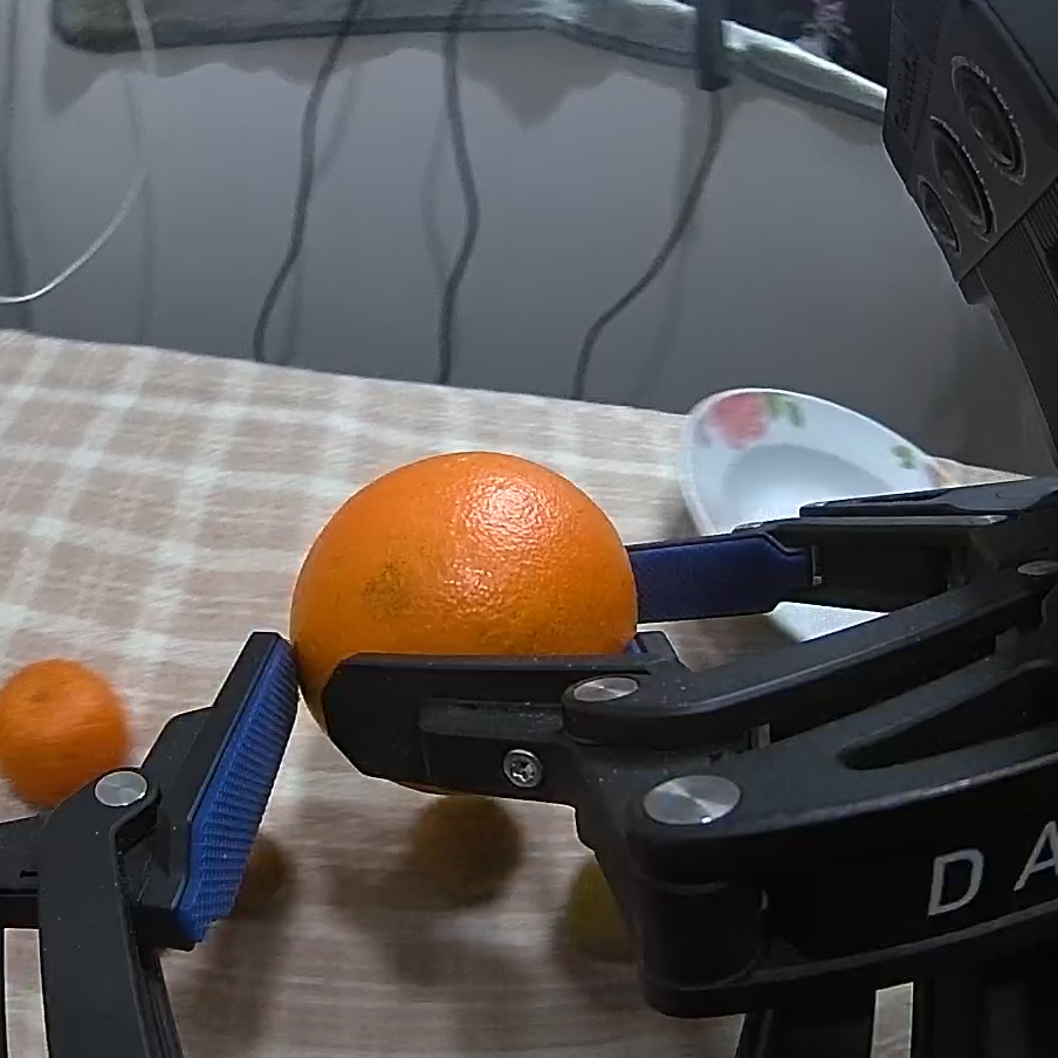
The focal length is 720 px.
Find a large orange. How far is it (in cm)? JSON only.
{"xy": [475, 552], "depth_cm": 11.0}
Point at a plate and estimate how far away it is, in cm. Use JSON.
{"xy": [762, 452], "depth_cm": 30.9}
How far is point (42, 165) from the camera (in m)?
0.407
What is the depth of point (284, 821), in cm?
16.7
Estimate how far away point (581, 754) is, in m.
0.066
